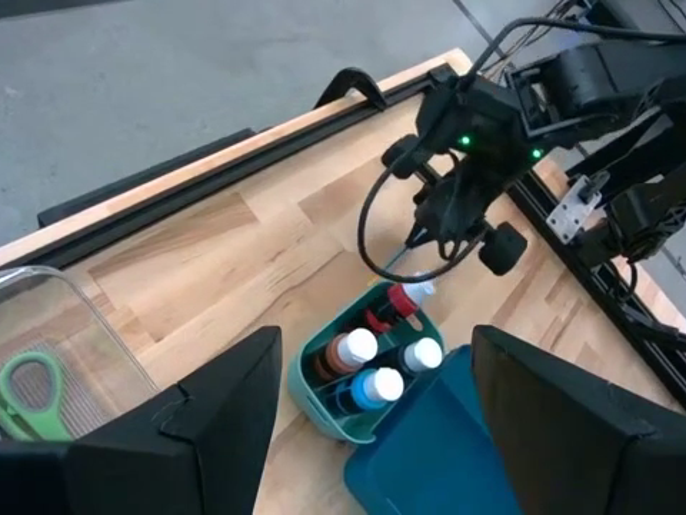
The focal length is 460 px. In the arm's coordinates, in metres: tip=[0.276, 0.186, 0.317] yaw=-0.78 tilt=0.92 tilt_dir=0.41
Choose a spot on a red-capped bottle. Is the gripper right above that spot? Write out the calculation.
Red-capped bottle: pixel (409, 298)
Going straight down, the gripper lands at: (172, 456)
Error right in the picture ≈ 0.191 m
Error up in the picture ≈ 0.147 m
Picture right, in the arm's axes = (cos(yaw), sin(yaw)) = (cos(-0.78), sin(-0.78)) = (0.711, -0.703)
Picture up, in the arm's axes = (-sin(yaw), cos(yaw)) = (0.703, 0.711)
Move = error right × picture right + error up × picture up = 0.191 × (0.711, -0.703) + 0.147 × (0.703, 0.711) = (0.239, -0.030) m
Target = tip + move = (0.276, 0.186) + (0.239, -0.030) = (0.515, 0.156) m
Length of the move = √(0.239² + (-0.030)²) = 0.241 m
Lined up (within 0.02 m)? 0.241 ≥ 0.02, so no
